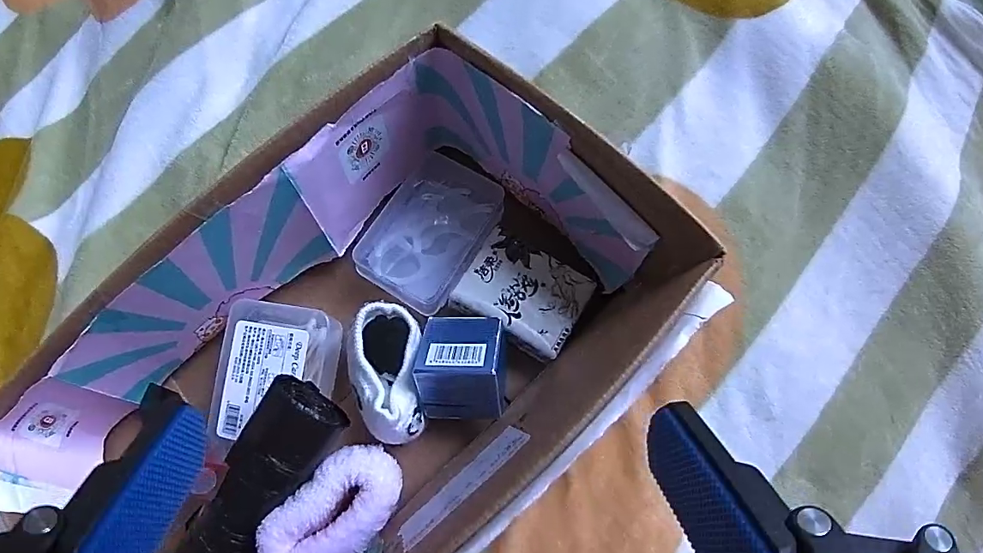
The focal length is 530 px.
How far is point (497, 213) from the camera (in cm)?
28.4
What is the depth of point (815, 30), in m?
0.271
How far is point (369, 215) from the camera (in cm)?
29.8
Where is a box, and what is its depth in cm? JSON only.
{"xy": [457, 370], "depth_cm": 23.3}
